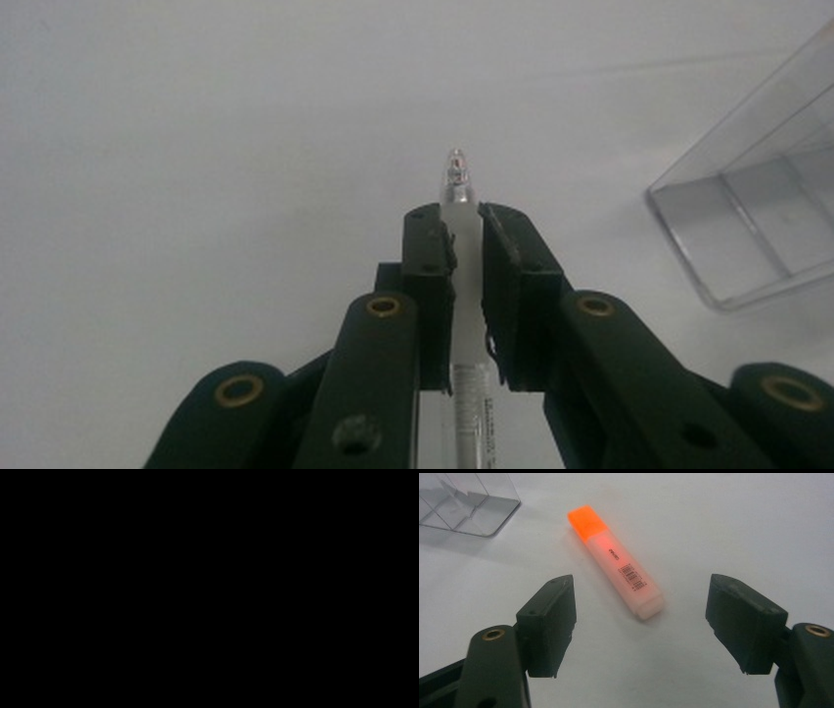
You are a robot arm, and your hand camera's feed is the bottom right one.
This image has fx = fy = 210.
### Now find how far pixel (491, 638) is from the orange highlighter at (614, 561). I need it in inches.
About 4.2 inches

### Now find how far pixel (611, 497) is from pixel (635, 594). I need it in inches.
About 5.3 inches

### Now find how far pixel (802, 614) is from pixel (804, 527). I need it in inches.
About 3.9 inches

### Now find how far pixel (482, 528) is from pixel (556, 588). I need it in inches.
About 6.4 inches

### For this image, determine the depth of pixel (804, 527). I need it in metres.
About 0.196 metres

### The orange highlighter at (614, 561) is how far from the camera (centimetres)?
About 16.0 centimetres

